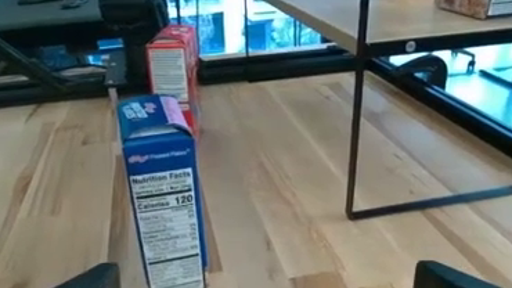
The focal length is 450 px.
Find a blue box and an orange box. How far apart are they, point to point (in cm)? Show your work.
Blue box: pixel (155, 133), depth ≈ 25.6 cm
Orange box: pixel (173, 51), depth ≈ 45.5 cm
Gap across the image ≈ 11.4 cm
Depth gap = 45.5 - 25.6 = 19.9 cm
Total distance = √(gap across the image² + depth gap²) = √(11.4² + 19.9²) = 22.9 cm
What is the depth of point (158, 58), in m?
0.459
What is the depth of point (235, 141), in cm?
53.5
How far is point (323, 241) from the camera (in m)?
0.364
